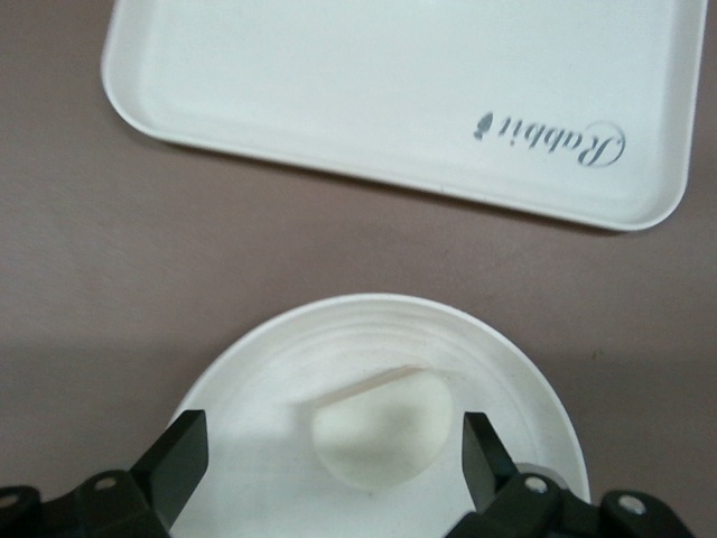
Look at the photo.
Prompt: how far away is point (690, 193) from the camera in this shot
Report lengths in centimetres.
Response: 24.5 centimetres from the camera.

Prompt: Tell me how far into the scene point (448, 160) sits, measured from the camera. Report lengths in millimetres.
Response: I'd estimate 232 millimetres.

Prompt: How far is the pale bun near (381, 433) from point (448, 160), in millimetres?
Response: Straight line: 142 millimetres.

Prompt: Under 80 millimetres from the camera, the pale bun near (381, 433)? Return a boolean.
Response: false

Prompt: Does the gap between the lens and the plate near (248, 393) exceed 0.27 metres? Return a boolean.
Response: false

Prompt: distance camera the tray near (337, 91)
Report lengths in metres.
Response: Close to 0.228 metres.

